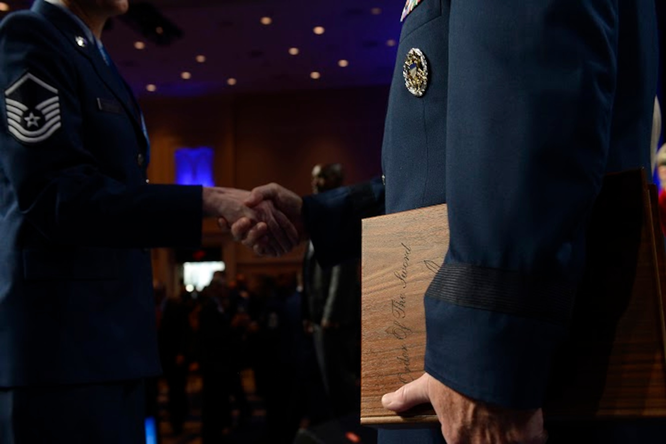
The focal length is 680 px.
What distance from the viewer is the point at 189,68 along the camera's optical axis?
14555 mm

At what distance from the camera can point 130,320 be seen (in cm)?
155

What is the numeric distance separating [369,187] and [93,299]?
2.18 feet

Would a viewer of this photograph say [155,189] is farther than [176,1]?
No

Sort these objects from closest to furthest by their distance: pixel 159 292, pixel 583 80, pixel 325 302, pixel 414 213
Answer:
pixel 583 80 < pixel 414 213 < pixel 325 302 < pixel 159 292

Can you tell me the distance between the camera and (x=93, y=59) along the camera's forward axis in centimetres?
161

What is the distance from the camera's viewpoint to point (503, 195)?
0.76 meters

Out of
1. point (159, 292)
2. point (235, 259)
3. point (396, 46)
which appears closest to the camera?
point (159, 292)

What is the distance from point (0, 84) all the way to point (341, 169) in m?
3.82

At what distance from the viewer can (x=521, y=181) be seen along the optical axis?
746 mm

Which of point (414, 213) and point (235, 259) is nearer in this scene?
point (414, 213)

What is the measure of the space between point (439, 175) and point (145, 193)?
2.66ft

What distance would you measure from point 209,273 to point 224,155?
325 cm

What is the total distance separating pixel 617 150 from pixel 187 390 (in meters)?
10.1

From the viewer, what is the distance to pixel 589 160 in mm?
763

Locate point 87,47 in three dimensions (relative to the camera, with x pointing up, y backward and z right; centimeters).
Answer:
(41, -162, -59)

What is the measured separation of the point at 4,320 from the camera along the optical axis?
1439 mm

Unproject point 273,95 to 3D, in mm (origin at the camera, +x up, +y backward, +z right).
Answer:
(3049, -16422, -1436)

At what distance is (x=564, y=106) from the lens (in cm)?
75

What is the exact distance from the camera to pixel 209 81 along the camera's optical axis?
15500 millimetres

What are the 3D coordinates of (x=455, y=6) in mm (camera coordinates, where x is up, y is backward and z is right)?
(269, -849, 152)

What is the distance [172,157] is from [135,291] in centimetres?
1558

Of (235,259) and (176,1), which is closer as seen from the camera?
(176,1)
